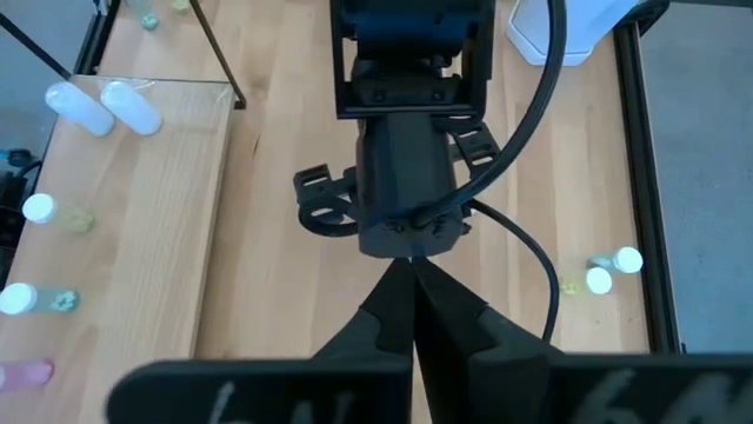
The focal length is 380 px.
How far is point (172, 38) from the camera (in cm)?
52.6
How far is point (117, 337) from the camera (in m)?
0.377
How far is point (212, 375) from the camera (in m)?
0.034
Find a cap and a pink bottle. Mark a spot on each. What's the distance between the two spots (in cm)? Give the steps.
Cap: at (19, 293), depth: about 32.6 cm
Pink bottle: at (25, 375), depth: about 34.1 cm
Difference in the image plane: about 7.7 cm
Depth difference = 34.1 - 32.6 = 1.5 cm
Distance = sqrt(difference in the image plane^2 + depth difference^2) = sqrt(7.7^2 + 1.5^2) = 7.8 cm
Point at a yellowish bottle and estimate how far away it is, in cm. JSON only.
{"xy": [42, 211], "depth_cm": 34.6}
